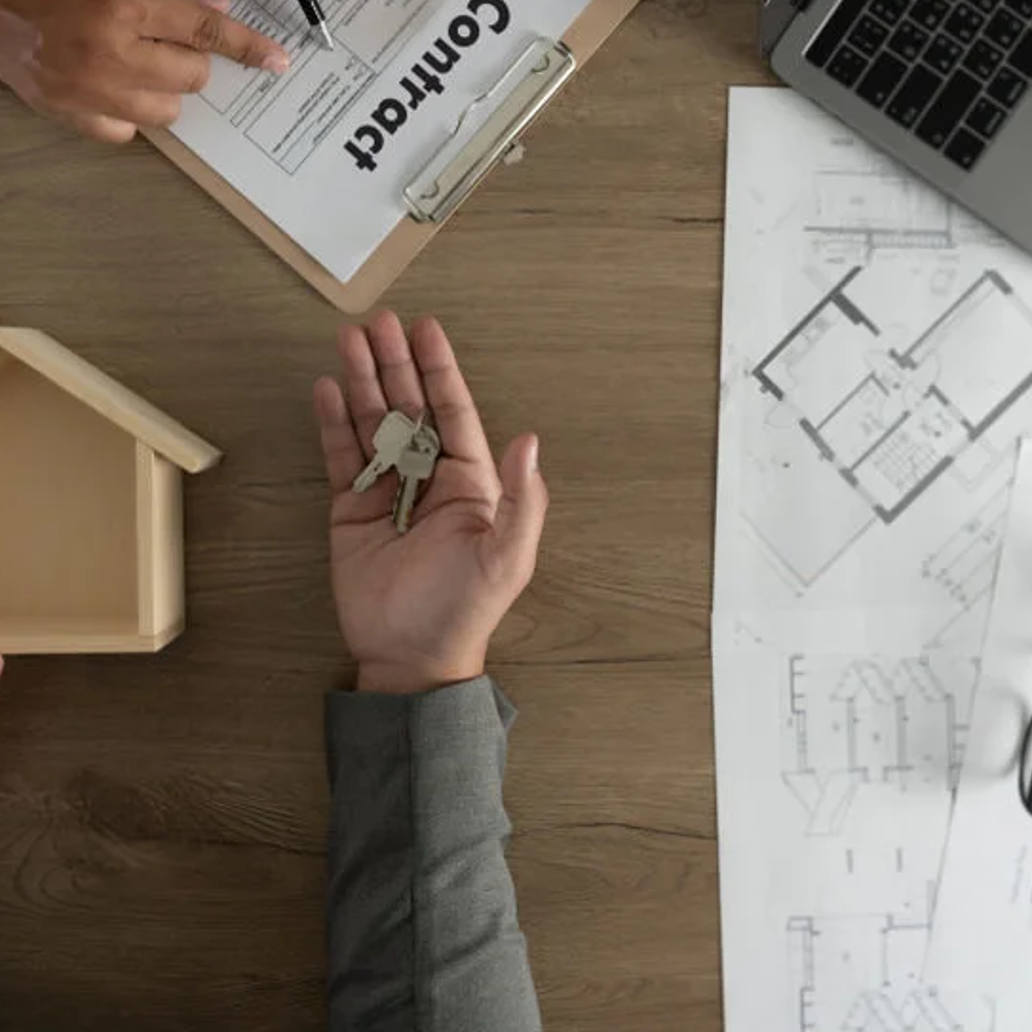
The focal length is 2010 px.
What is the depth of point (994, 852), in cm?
99.5
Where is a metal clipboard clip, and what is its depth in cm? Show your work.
Position in the image: (489, 132)
Edges: (413, 219), (563, 44)
Apparent span = sqrt((563 - 413)^2 + (219 - 44)^2) = 230 px
Actual span: about 11.4 cm
Distance = focal length * actual span / apparent span = 2010 * 11.4 / 230 = 99.6 cm
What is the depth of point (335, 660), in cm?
100.6
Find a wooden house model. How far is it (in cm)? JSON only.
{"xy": [12, 498], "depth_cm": 97.5}
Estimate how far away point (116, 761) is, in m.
1.006
